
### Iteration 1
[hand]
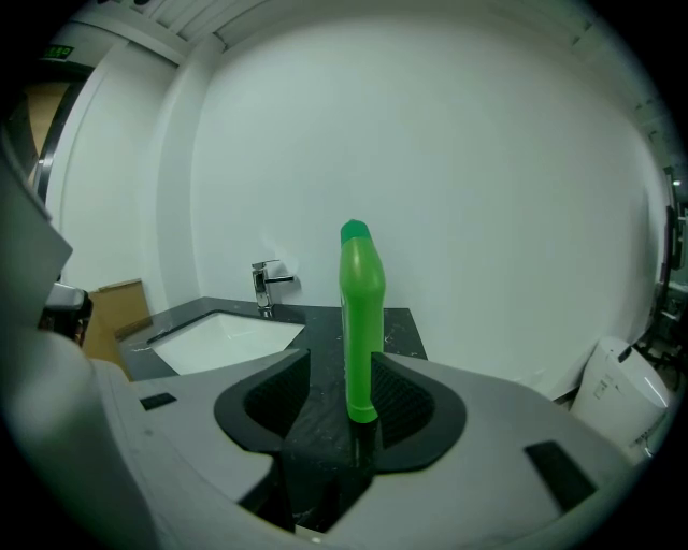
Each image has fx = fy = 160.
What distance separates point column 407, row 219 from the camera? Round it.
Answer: 45 cm.
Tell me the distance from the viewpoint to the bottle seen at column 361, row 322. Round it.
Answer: 13 cm.
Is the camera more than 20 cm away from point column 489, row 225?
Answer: Yes.

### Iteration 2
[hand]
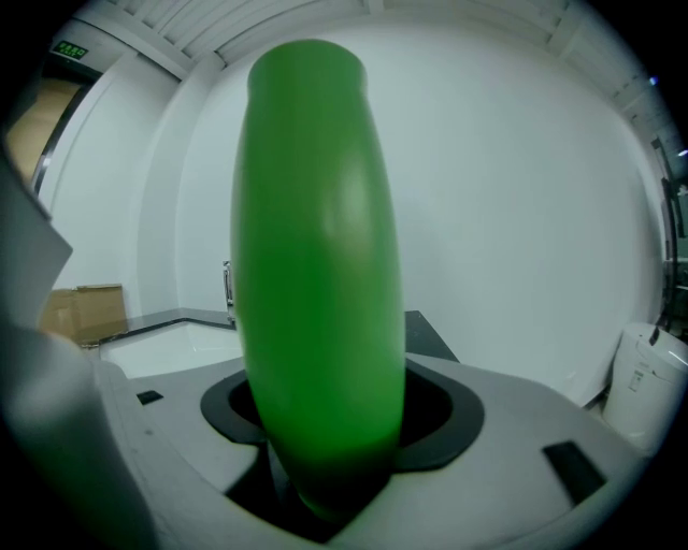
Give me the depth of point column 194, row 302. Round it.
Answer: 55 cm.
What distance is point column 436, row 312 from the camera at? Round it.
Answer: 36 cm.
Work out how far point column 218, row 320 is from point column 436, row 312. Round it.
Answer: 59 cm.

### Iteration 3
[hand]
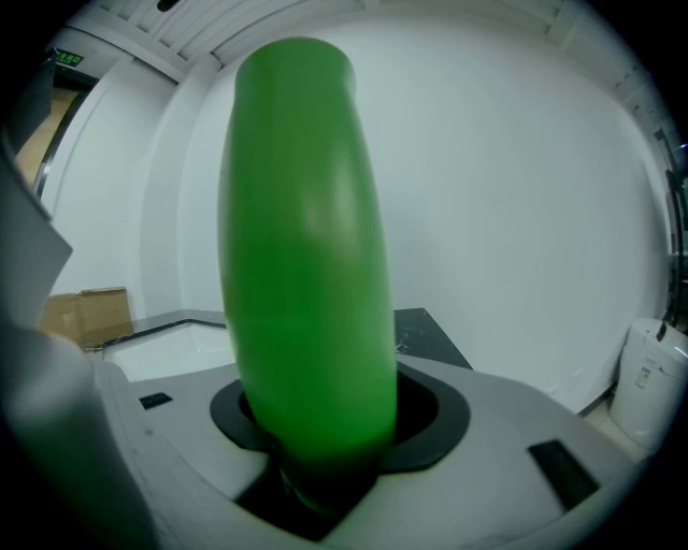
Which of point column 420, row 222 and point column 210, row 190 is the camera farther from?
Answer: Point column 210, row 190.
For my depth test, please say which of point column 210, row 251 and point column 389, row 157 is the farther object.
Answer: Point column 210, row 251.
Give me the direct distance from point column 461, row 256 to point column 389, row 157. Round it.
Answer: 30 cm.
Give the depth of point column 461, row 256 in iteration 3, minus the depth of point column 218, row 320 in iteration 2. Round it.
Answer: -7 cm.
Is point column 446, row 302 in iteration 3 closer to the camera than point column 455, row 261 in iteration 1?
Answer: Yes.

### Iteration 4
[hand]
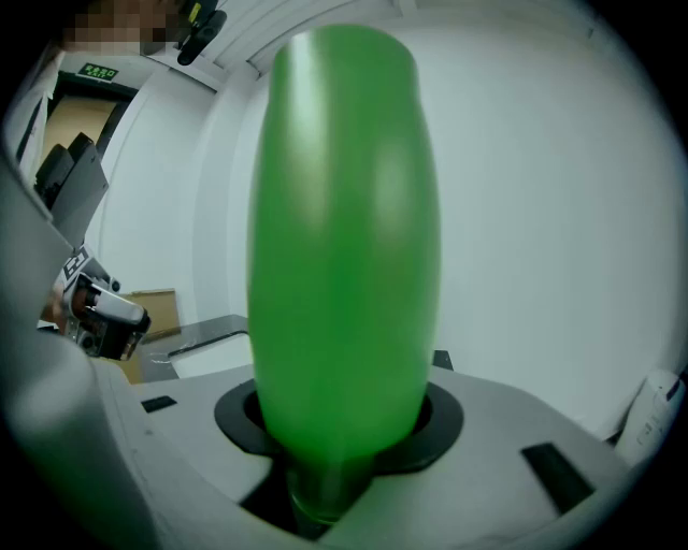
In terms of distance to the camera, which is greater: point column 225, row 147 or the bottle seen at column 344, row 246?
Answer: Point column 225, row 147.
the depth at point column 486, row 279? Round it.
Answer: 33 cm.
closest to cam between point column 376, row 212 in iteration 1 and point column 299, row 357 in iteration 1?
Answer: Point column 299, row 357 in iteration 1.
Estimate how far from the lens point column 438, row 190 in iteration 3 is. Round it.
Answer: 33 cm.
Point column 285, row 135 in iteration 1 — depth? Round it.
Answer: 48 cm.
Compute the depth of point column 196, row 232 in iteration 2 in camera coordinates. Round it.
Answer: 53 cm.
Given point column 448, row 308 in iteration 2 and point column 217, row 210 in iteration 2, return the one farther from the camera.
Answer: Point column 217, row 210 in iteration 2.
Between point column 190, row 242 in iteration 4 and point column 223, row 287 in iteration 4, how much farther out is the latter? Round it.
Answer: 15 cm.
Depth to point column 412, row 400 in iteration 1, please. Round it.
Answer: 6 cm.
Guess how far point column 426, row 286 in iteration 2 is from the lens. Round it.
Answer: 36 cm.
